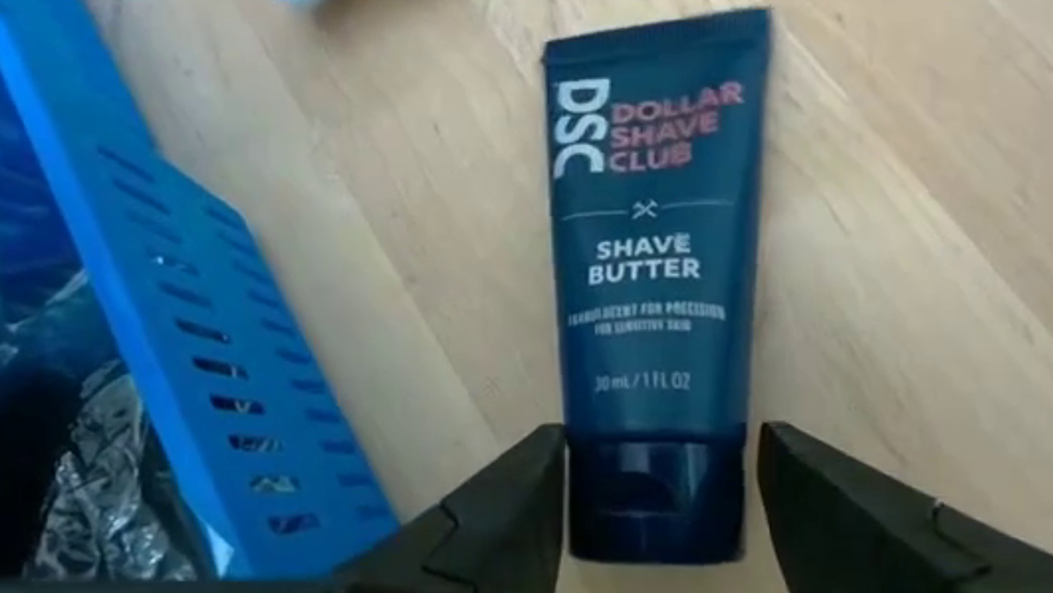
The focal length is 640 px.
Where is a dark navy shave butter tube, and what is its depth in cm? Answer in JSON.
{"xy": [655, 86], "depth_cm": 11.4}
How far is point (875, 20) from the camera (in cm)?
11.7
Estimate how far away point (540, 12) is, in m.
0.136
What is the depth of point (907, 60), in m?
0.115
